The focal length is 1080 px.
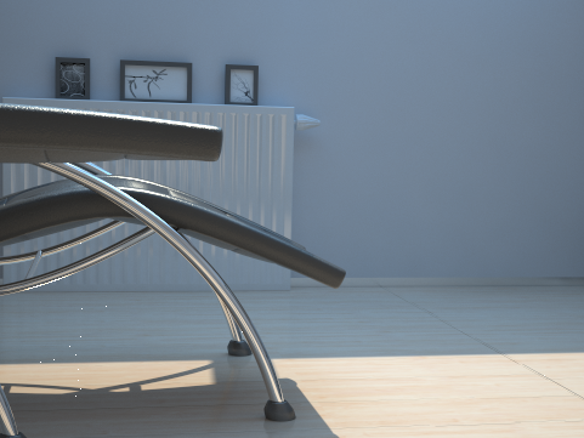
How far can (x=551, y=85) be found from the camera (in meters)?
4.97

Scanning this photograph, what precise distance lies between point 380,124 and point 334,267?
2262 mm

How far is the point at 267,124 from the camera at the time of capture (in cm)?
463

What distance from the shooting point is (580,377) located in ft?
10.1

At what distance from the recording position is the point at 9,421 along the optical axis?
2263 millimetres

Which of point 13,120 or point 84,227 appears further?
point 84,227

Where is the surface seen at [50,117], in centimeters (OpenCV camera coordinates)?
(-34, -14, 155)

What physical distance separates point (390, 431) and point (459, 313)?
5.76 ft

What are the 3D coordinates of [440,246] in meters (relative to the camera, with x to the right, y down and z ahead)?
(0.68, 0.13, 4.94)

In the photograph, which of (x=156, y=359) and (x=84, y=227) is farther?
(x=84, y=227)

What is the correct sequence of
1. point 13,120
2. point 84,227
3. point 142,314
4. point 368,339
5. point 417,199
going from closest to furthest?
1. point 13,120
2. point 368,339
3. point 142,314
4. point 84,227
5. point 417,199

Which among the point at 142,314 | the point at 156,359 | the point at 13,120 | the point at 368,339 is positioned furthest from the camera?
the point at 142,314

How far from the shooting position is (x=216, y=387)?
2.89 meters

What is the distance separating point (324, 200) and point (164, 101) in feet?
2.72

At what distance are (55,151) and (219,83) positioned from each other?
3.08 meters

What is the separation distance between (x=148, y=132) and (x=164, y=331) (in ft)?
7.14

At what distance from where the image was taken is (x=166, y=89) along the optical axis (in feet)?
15.2

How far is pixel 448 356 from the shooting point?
336 centimetres

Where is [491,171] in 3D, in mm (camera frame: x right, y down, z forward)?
(923, -219, 4953)

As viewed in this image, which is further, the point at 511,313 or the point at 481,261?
the point at 481,261

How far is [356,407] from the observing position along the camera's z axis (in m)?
2.71

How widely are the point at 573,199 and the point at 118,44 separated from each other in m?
2.20

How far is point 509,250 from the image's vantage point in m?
5.00
